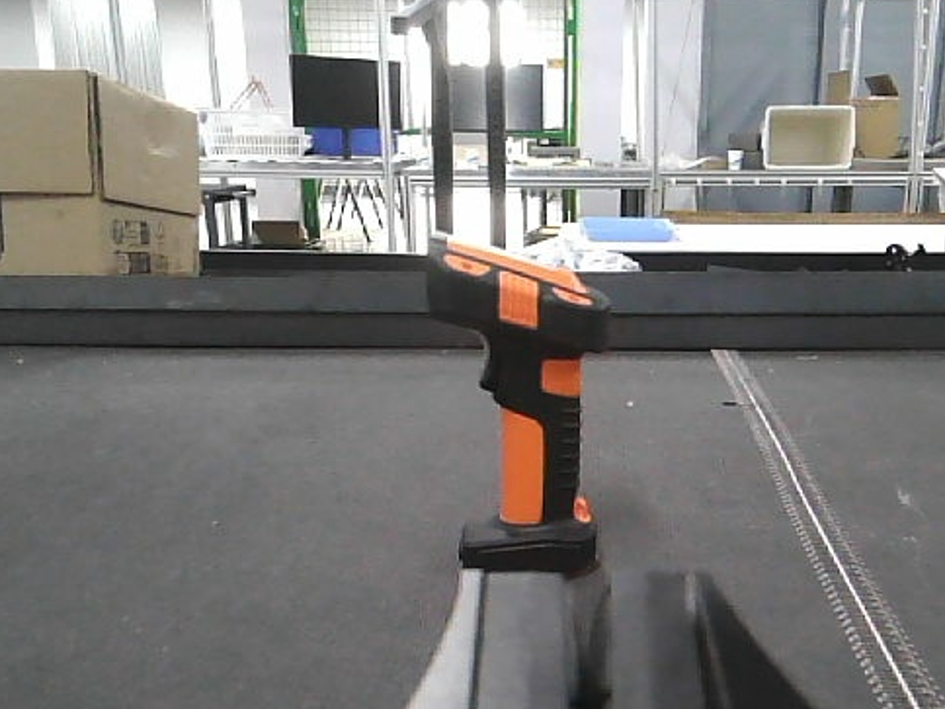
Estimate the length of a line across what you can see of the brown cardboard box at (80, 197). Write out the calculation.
Actual size: about 20.2 cm
Opposite edges: (80, 71), (80, 272)
Size in the image = 272 - 71 = 201 px
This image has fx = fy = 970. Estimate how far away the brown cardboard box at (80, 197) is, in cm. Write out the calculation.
Depth = focal length * actual size / size in the image = 970 * 20.2 / 201 = 97.5 cm
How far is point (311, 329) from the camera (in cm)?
101.4
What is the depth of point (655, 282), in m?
1.002
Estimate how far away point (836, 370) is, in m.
0.956
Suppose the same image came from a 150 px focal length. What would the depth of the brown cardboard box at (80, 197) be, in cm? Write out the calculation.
Depth = focal length * actual size / size in the image = 150 * 20.2 / 201 = 15.1 cm
